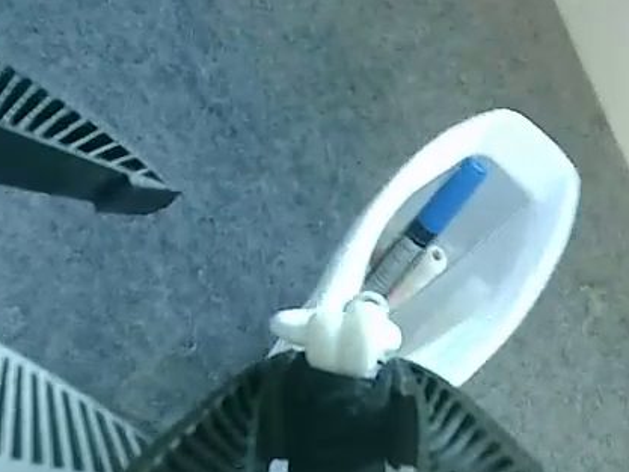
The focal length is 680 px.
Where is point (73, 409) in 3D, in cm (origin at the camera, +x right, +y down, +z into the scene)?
(-4.3, 3.1, 12.7)

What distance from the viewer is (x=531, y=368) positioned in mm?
418

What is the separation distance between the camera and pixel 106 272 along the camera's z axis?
13.30 inches

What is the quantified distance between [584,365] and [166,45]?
326 mm

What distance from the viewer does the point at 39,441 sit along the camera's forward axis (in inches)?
4.67

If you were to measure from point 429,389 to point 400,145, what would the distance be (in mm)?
336

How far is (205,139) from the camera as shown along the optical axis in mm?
380

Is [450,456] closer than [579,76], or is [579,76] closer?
[450,456]

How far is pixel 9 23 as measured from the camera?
0.356 metres

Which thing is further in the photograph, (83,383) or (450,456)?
(83,383)

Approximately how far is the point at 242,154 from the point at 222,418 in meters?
0.294

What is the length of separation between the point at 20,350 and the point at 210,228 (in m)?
0.105

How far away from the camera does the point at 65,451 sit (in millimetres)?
121

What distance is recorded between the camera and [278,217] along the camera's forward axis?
381 millimetres

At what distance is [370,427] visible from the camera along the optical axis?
10.5cm

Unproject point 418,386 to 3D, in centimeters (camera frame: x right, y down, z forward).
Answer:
(1.6, 2.4, 10.7)
